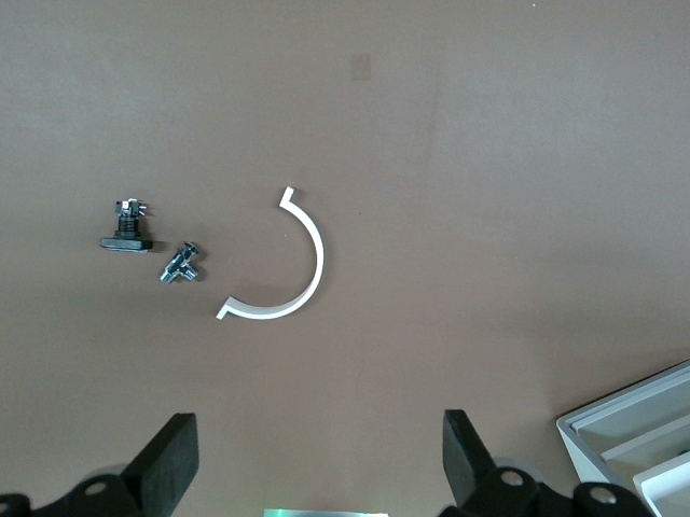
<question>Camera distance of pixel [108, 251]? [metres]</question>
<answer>0.534 metres.</answer>
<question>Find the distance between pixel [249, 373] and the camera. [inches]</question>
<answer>22.9 inches.</answer>
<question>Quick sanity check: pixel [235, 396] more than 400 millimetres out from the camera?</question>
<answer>Yes.</answer>
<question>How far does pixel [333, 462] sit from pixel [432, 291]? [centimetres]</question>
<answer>29.8 centimetres.</answer>
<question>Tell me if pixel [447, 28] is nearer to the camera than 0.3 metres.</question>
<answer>No.</answer>
